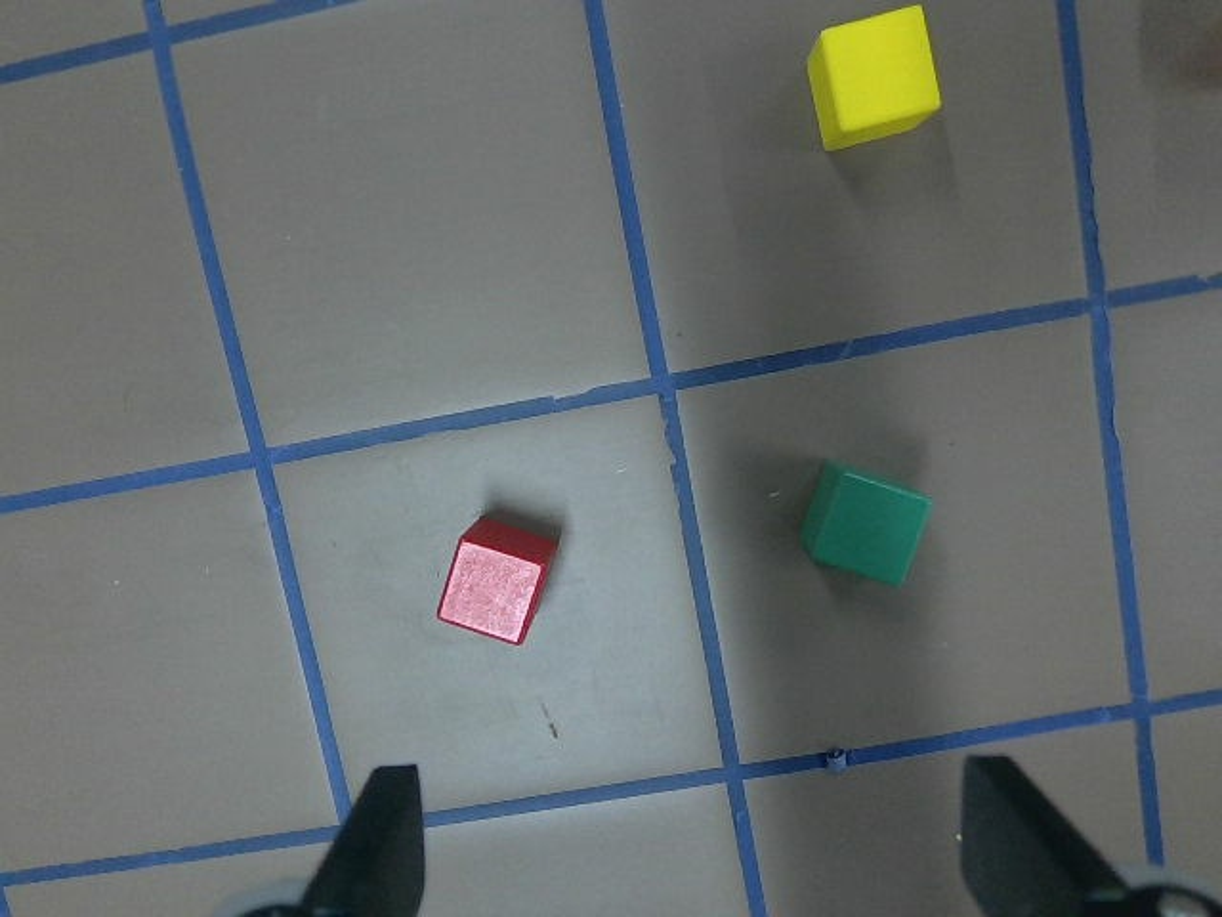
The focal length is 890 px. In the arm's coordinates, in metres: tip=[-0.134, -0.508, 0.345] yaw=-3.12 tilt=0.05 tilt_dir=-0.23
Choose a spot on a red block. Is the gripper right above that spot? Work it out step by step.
Red block: pixel (499, 572)
Where the gripper would land: (669, 499)
Gap right in the image ≈ -0.090 m
Gap up in the image ≈ -0.031 m
Image right, in the arm's axes = (cos(yaw), sin(yaw)) = (cos(-3.12), sin(-3.12)) = (-1.000, -0.022)
Image up, in the arm's axes = (-sin(yaw), cos(yaw)) = (0.022, -1.000)
Move = gap right * image right + gap up * image up = -0.090 * (-1.000, -0.022) + (-0.031) * (0.022, -1.000) = (0.089, 0.033) m
Goal = tip + move = (-0.134, -0.508) + (0.089, 0.033) = (-0.045, -0.475) m
Length of the move = sqrt(0.089^2 + 0.033^2) = 0.095 m
Lined up (within 0.02 m)? 0.095 >= 0.02, so no
